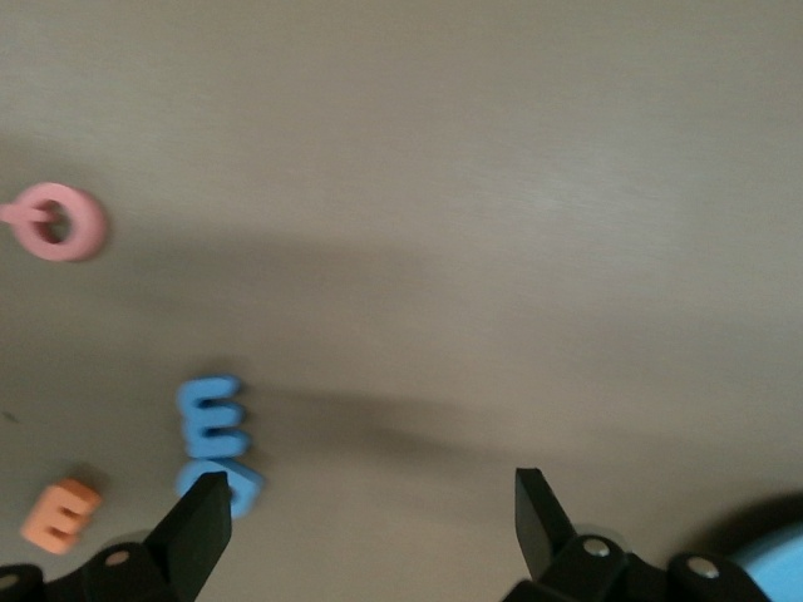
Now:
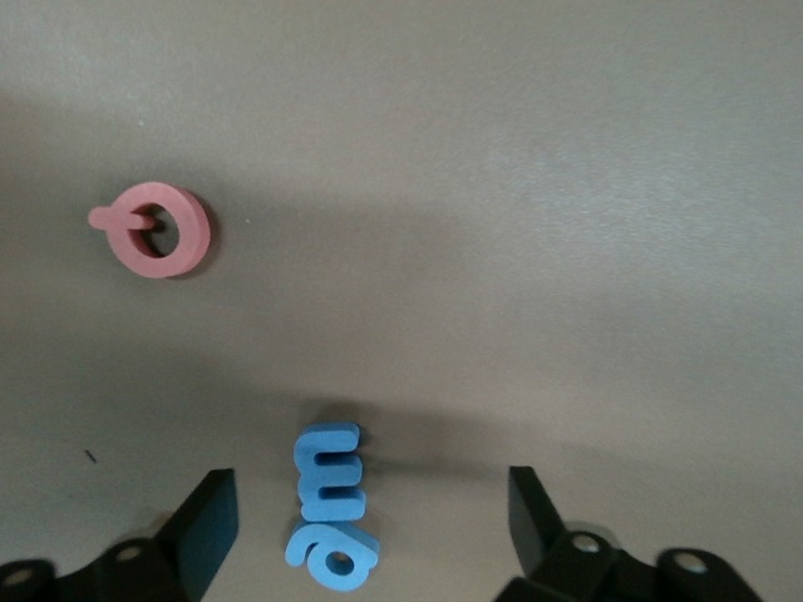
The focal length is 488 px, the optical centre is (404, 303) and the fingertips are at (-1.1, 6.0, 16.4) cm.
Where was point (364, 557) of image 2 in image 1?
[247, 489]
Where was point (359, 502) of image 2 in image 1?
[239, 441]
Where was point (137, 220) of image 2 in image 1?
[38, 214]
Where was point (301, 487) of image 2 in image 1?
[185, 428]
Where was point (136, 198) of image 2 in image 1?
[38, 197]
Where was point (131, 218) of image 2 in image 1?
[33, 213]
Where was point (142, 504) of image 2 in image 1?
[57, 457]
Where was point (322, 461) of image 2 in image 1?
[202, 406]
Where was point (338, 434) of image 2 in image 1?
[216, 383]
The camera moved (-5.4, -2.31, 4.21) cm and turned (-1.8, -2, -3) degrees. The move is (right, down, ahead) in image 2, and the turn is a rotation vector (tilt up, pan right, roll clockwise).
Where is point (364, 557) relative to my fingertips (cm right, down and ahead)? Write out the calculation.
In image 1: (247, 489)
Lens distortion: small
Without the rotation = (247, 489) rotated by (1.8, 2, 3) degrees = (258, 462)
Disparity in x = 258 - 364 = -106 px
Pixels from centre = 258 - 404 = -146 px
Depth = (focal length * move right - pixels from centre * move ahead) / disparity = (488 * (-5.4) - (-146) * 4.21) / (-106) = (-2635.2 - (-614.66)) / (-106) = -2020.54 / (-106) = 19.1 cm
Right of the camera ~ -1.6 cm
Down from the camera ~ 10.1 cm
From the fingertips = (right, down, depth) - fingertips = (-1.6, 10.1, 19.1) - (-1.1, 6.0, 16.4) = (-0.5, 4.1, 2.7) cm
Between the fingers? no
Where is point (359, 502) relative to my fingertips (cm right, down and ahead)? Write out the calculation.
In image 1: (239, 441)
Lens distortion: small
Without the rotation = (239, 441) rotated by (1.8, 2, 3) degrees = (253, 415)
Disparity in x = 253 - 359 = -106 px
Pixels from centre = 253 - 404 = -151 px
Depth = (focal length * move right - pixels from centre * move ahead) / disparity = (488 * (-5.4) - (-151) * 4.21) / (-106) = (-2635.2 - (-635.71)) / (-106) = -1999.49 / (-106) = 18.9 cm
Right of the camera = (x - centre x) * depth / focal length = (359 - 404) * 18.9 / 488 = -1.7 cm
Down from the camera = (y - centre y) * depth / focal length = (502 - 303) * 18.9 / 488 = 7.7 cm
From the fingertips = (right, down, depth) - fingertips = (-1.7, 7.7, 18.9) - (-1.1, 6.0, 16.4) = (-0.6, 1.7, 2.5) cm
Between the fingers? no
